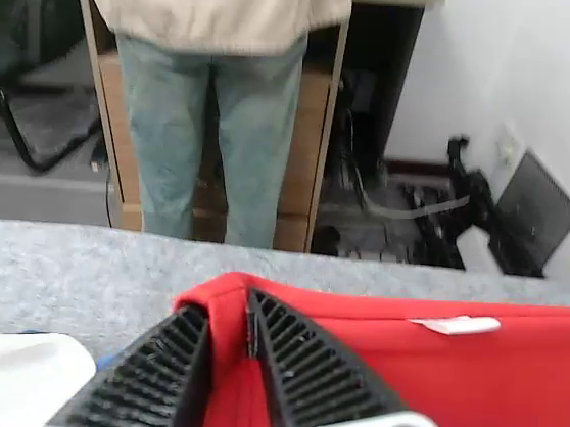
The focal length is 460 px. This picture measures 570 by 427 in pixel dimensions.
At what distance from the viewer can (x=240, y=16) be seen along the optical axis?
2.344ft

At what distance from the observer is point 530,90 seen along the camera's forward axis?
4.215 ft

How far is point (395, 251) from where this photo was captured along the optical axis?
5.101 ft

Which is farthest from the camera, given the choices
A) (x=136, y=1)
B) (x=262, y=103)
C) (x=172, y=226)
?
(x=172, y=226)

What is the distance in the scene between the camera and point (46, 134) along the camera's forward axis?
1954 mm

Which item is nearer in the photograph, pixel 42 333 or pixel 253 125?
pixel 42 333

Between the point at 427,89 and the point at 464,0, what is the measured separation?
28.6 cm

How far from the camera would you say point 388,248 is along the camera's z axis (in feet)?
5.14

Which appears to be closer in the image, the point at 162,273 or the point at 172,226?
the point at 162,273

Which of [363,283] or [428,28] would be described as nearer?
[363,283]

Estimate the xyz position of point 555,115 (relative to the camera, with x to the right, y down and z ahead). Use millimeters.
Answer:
(660, -239, 1182)

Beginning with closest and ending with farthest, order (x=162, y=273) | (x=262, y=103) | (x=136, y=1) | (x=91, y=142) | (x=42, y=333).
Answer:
1. (x=42, y=333)
2. (x=162, y=273)
3. (x=136, y=1)
4. (x=262, y=103)
5. (x=91, y=142)

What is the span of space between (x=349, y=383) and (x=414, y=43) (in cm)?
156.7

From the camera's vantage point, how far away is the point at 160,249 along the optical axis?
1.349 feet

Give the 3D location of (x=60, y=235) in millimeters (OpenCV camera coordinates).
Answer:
(-202, 20, 411)

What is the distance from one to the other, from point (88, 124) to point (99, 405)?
218.9 centimetres

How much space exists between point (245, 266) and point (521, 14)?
1.31m

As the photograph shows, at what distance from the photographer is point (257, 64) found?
2.665 ft

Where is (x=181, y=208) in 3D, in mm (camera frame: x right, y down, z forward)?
(-231, -10, 1023)

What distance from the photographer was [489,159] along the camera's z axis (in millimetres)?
1461

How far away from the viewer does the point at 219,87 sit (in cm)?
87.4

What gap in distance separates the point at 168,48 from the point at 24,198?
118.1 centimetres

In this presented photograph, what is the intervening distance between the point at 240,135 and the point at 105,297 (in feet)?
1.99
